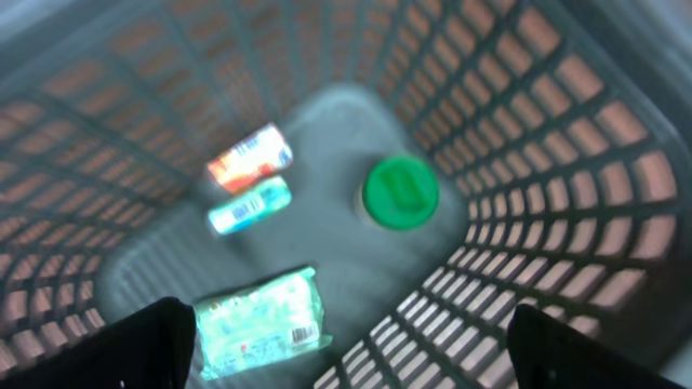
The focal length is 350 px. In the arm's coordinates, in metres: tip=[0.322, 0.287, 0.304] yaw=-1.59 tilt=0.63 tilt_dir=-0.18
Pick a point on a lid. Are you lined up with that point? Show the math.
Lid: pixel (402, 187)
Going straight down, the gripper lands at: (314, 270)
Gap right in the image: about 0.074 m
Gap up in the image: about 0.075 m
Image right, in the arm's axes = (cos(yaw), sin(yaw)) = (cos(-1.59), sin(-1.59)) = (-0.019, -1.000)
Image up, in the arm's axes = (-sin(yaw), cos(yaw)) = (1.000, -0.019)
Move = gap right * image right + gap up * image up = 0.074 * (-0.019, -1.000) + 0.075 * (1.000, -0.019) = (0.074, -0.075) m
Target = tip + move = (0.322, 0.287) + (0.074, -0.075) = (0.396, 0.212) m
Length of the move = sqrt(0.074^2 + (-0.075)^2) = 0.105 m
Lined up (within 0.02 m)? 0.105 >= 0.02, so no
